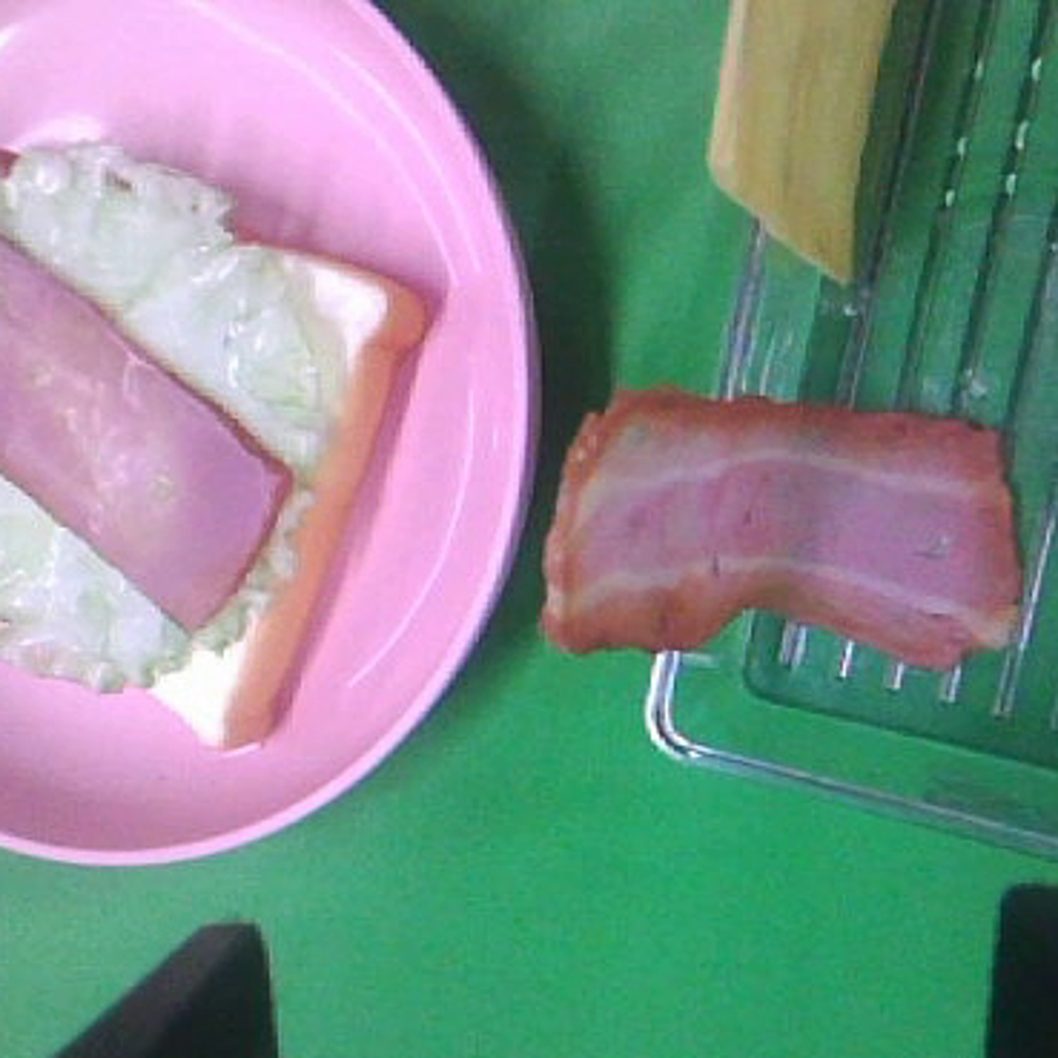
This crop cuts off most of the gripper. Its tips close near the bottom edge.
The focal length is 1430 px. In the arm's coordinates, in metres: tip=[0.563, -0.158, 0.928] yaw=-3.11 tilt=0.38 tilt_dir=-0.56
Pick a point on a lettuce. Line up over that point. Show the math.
Lettuce: pixel (7, 560)
Where the gripper would land: (866, 661)
Gap right in the picture ≈ -0.187 m
Gap up in the picture ≈ 0.015 m
Picture right, in the arm's axes = (cos(yaw), sin(yaw)) = (cos(-3.11), sin(-3.11)) = (-1.000, -0.032)
Picture up, in the arm's axes = (-sin(yaw), cos(yaw)) = (0.032, -1.000)
Move = gap right × picture right + gap up × picture up = -0.187 × (-1.000, -0.032) + 0.015 × (0.032, -1.000) = (0.187, -0.009) m
Target = tip + move = (0.563, -0.158) + (0.187, -0.009) = (0.750, -0.167) m
Length of the move = √(0.187² + (-0.009)²) = 0.187 m
Lined up before moving (within 0.02 m)? 0.187 ≥ 0.02, so no
